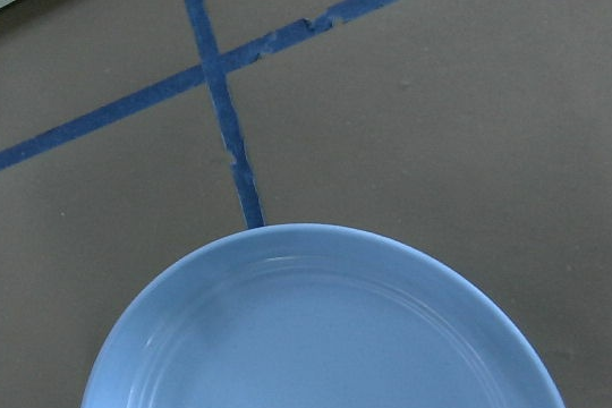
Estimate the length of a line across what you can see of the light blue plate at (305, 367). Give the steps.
Actual span ≈ 18.7 cm
Edge pixels: (88, 383), (552, 383)
Apparent span = 552 - 88 = 464 px
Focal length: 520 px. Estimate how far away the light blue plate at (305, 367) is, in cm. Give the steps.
Distance from the camera = focal length × actual span / apparent span = 520 × 18.7 / 464 = 21.0 cm
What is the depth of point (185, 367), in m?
0.239
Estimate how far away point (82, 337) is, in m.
0.263
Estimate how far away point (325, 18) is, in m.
0.232
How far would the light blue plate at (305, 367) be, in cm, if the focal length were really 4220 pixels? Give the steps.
Distance from the camera = focal length × actual span / apparent span = 4220 × 18.7 / 464 = 170.1 cm
